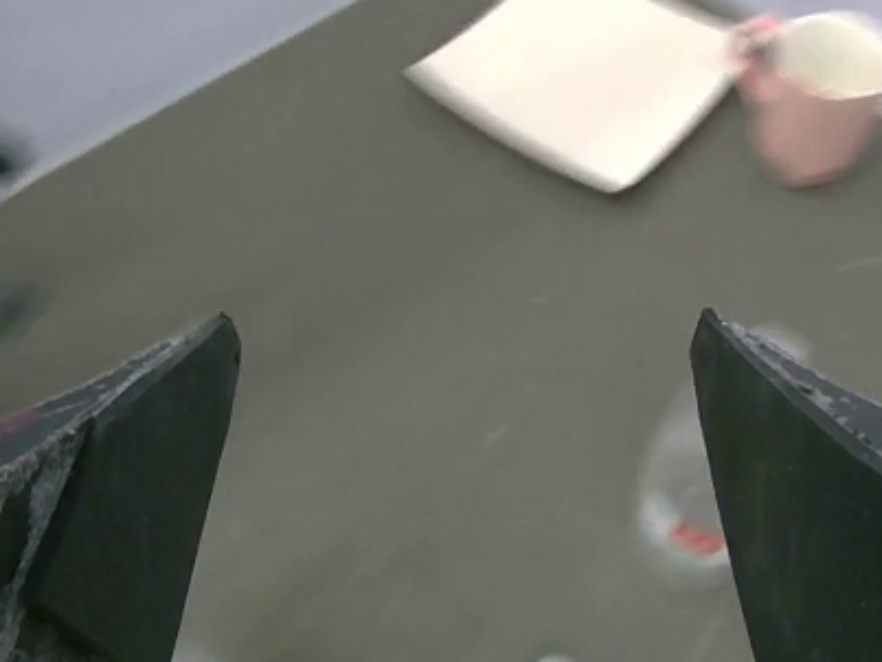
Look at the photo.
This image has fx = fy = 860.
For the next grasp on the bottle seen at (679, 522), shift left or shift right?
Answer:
Right.
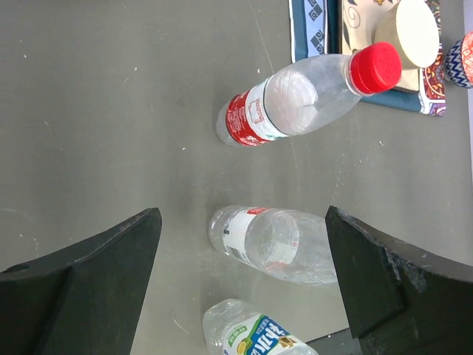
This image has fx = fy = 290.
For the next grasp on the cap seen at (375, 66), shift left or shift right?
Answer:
Right.
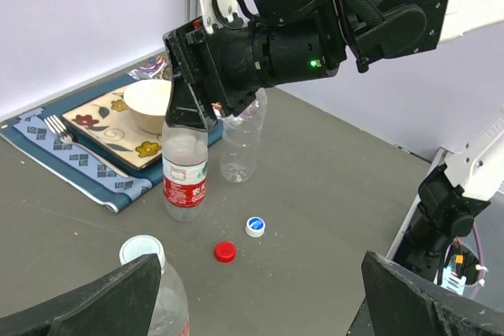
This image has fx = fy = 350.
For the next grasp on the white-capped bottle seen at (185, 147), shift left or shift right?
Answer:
Left.
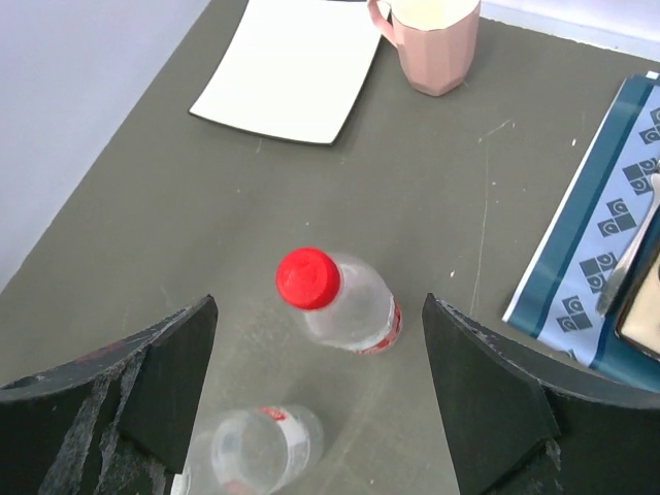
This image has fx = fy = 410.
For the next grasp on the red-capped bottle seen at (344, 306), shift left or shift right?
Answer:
Right.
